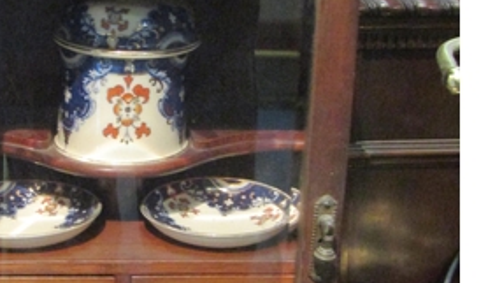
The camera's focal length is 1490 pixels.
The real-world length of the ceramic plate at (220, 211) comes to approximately 12.3 cm.
